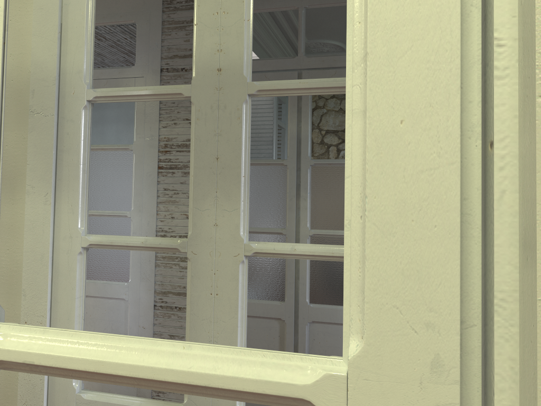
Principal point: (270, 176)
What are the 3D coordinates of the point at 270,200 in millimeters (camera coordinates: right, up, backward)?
(-2, -140, -2817)

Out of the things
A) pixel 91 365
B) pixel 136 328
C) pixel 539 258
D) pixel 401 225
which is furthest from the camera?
pixel 136 328

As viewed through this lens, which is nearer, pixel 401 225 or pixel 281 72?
pixel 401 225

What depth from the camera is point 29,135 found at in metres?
1.43

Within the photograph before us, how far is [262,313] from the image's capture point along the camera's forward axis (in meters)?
2.78

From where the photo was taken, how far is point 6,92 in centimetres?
147

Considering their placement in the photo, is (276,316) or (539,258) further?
(276,316)

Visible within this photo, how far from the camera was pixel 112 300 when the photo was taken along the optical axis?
3.06m

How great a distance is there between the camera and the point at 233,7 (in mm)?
1295

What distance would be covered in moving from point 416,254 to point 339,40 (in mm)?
2587

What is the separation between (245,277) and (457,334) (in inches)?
38.5

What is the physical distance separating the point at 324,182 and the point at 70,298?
1.66 meters

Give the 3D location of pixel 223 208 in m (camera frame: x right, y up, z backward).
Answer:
(-0.13, -0.09, -1.28)

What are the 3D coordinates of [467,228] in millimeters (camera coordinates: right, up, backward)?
(147, -38, -347)

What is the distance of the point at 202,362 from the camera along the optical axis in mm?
377

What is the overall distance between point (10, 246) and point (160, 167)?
1.58 meters

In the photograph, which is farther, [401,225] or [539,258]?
[401,225]

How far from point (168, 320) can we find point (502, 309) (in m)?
2.86

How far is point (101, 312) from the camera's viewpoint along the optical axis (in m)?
3.08

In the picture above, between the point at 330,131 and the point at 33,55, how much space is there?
1697 mm

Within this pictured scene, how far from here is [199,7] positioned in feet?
4.33

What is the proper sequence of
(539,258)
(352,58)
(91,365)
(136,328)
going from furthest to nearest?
1. (136,328)
2. (91,365)
3. (352,58)
4. (539,258)

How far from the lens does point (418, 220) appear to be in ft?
1.09
